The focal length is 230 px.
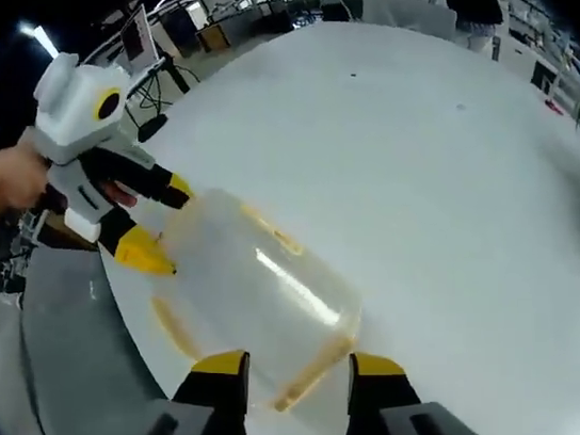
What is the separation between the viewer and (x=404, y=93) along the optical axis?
1.054 ft

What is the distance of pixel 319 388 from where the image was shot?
15.3 centimetres

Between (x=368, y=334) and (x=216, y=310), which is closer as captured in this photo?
(x=368, y=334)

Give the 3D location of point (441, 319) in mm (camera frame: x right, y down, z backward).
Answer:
(139, 88, -154)

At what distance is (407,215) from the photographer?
8.37 inches

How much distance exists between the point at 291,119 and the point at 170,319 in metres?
0.34

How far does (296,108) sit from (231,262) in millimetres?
277

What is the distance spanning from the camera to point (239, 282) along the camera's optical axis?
0.739 feet

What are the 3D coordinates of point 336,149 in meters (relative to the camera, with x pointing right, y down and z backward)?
(0.060, -0.090, -0.282)

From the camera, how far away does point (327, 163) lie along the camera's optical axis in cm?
27.4

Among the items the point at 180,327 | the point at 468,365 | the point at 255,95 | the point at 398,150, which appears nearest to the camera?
the point at 468,365

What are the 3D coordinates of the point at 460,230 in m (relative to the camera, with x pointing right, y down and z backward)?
(0.179, 0.008, -0.188)

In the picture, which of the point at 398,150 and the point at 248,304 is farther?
the point at 398,150

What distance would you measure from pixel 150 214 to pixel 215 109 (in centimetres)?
27.1

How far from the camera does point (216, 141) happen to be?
1.211 ft

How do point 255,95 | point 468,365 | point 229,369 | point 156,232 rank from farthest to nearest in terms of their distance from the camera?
point 255,95
point 156,232
point 468,365
point 229,369

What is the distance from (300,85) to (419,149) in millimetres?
273

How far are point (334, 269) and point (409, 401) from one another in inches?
6.13

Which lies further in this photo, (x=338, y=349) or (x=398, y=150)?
(x=398, y=150)

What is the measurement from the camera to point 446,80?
1.080 feet

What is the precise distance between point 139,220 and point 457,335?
474mm

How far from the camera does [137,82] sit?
1.574 feet

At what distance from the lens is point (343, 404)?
0.14 m
